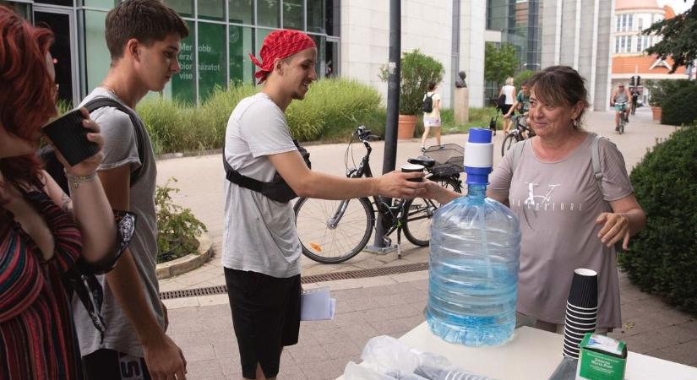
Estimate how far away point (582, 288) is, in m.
1.995
